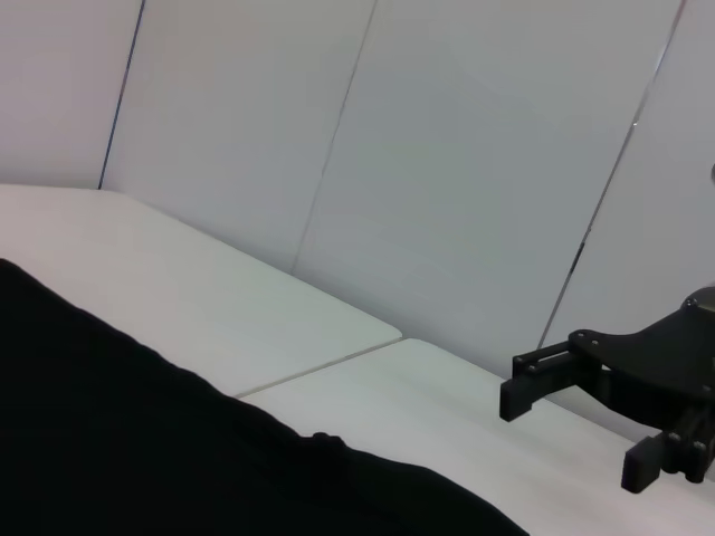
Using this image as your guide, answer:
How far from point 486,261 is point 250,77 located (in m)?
0.45

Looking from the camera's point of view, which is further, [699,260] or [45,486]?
[699,260]

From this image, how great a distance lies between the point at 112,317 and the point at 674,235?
25.14 inches

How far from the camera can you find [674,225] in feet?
2.67

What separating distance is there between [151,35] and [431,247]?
22.56 inches

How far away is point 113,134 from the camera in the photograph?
3.753ft

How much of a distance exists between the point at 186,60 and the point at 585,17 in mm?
595

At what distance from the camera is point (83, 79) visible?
3.455ft

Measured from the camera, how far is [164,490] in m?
0.42

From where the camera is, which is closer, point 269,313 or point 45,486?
point 45,486

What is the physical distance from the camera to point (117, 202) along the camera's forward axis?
109.1 centimetres

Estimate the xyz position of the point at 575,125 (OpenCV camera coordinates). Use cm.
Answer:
(28.0, -18.2, 84.9)

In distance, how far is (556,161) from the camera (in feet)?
2.83

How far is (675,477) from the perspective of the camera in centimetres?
76.1

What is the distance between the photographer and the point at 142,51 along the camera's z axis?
3.631 ft

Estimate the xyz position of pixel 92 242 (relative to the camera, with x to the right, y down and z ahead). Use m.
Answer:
(-0.321, -0.037, 0.854)

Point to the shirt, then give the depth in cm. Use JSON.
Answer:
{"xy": [112, 446], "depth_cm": 45.6}
